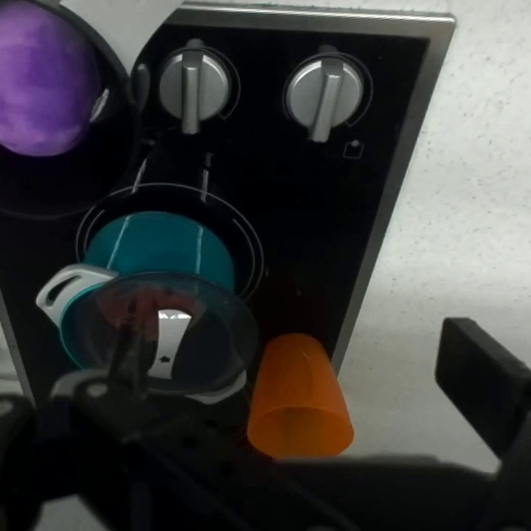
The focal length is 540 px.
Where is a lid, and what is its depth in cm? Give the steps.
Pixel: (195, 323)
Opposite edges: (60, 329), (257, 335)
Apparent size = √((257 − 60)² + (335 − 329)²) = 197 px
True size ≈ 12.7 cm
Distance from the camera = focal length × true size ÷ apparent size = 540 × 12.7 ÷ 197 = 34.8 cm
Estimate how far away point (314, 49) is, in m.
0.295
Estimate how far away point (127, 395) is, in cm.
11.4
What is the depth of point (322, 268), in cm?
39.9
